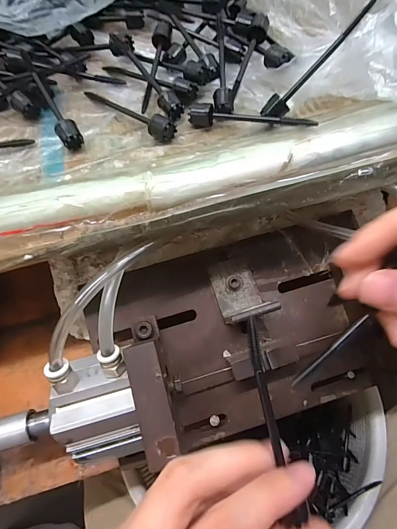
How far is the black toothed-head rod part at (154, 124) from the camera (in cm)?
23.2
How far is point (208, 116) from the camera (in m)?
0.215
